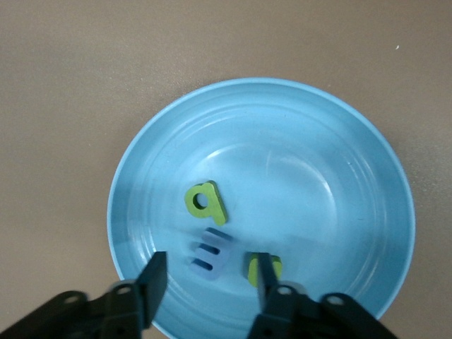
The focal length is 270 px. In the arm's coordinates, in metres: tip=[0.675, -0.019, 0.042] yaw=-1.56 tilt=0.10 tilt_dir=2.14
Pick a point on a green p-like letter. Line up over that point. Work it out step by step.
Green p-like letter: pixel (205, 201)
Spot straight below the gripper: (217, 251)
Error right in the picture ≈ -0.008 m
Error up in the picture ≈ 0.037 m
Picture right, in the arm's axes = (cos(yaw), sin(yaw)) = (cos(-1.56), sin(-1.56)) = (0.011, -1.000)
Picture up, in the arm's axes = (-sin(yaw), cos(yaw)) = (1.000, 0.011)
Move = error right × picture right + error up × picture up = -0.008 × (0.011, -1.000) + 0.037 × (1.000, 0.011) = (0.037, 0.008) m
Target = tip + move = (0.675, -0.019) + (0.037, 0.008) = (0.712, -0.011) m
Length of the move = √(0.037² + 0.008²) = 0.038 m
Lined up already (within 0.02 m)? 0.038 ≥ 0.02, so no
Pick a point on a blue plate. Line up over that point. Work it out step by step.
Blue plate: pixel (339, 127)
Spot straight below the gripper: (217, 251)
Error right in the picture ≈ 0.080 m
Error up in the picture ≈ 0.087 m
Picture right, in the arm's axes = (cos(yaw), sin(yaw)) = (cos(-1.56), sin(-1.56)) = (0.011, -1.000)
Picture up, in the arm's axes = (-sin(yaw), cos(yaw)) = (1.000, 0.011)
Move = error right × picture right + error up × picture up = 0.080 × (0.011, -1.000) + 0.087 × (1.000, 0.011) = (0.088, -0.079) m
Target = tip + move = (0.675, -0.019) + (0.088, -0.079) = (0.763, -0.098) m
Length of the move = √(0.088² + (-0.079)²) = 0.118 m
Lined up already (within 0.02 m)? 0.118 ≥ 0.02, so no
